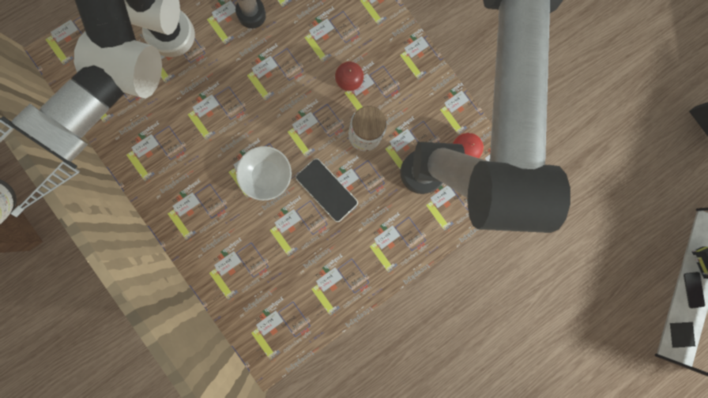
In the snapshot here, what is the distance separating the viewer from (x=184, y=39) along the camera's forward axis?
101.5 centimetres

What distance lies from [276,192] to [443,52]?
1.237m

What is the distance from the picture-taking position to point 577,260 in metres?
1.835

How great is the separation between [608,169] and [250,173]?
65.45 inches

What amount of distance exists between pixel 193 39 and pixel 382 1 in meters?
0.500

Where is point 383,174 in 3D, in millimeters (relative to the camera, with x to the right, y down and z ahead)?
(76, -62, 1053)

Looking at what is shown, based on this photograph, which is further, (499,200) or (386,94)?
(386,94)

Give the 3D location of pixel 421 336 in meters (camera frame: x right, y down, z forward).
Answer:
(0.291, 0.591, 1.769)

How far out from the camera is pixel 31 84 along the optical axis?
93.1 centimetres

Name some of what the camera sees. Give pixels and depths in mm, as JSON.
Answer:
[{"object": "jar", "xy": [367, 128], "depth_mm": 930}, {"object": "phone", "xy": [326, 189], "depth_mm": 1033}, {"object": "bowl", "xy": [264, 173], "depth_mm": 1032}]

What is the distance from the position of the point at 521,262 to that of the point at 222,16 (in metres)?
1.521

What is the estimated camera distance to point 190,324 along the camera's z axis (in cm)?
87.4

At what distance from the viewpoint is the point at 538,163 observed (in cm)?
49.1

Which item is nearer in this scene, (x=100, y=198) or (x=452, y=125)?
(x=100, y=198)

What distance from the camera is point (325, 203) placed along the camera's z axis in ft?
3.381

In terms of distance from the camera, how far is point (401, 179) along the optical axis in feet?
3.435

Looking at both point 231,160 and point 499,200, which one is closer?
point 499,200

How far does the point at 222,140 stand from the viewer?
103.6cm
